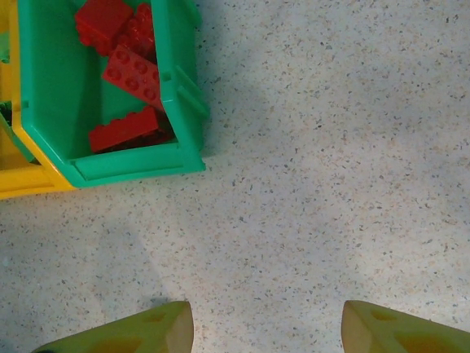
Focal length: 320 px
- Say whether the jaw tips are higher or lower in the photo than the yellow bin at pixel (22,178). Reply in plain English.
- The jaw tips are lower in the photo.
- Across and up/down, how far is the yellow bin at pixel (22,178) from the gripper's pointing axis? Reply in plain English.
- Shift 212 millimeters to the left and 34 millimeters down.
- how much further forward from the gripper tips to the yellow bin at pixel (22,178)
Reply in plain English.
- I'd say 186 millimeters.
